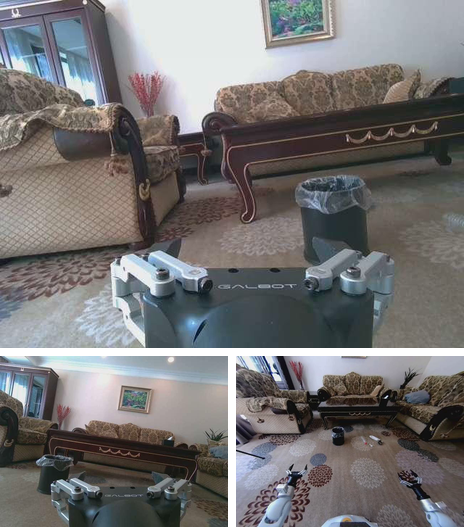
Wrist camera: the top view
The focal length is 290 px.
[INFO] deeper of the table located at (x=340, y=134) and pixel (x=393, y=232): The table located at (x=340, y=134).
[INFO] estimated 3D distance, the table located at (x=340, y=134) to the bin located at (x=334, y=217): 67.5 cm.
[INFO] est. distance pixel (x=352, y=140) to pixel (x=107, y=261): 128.6 cm.
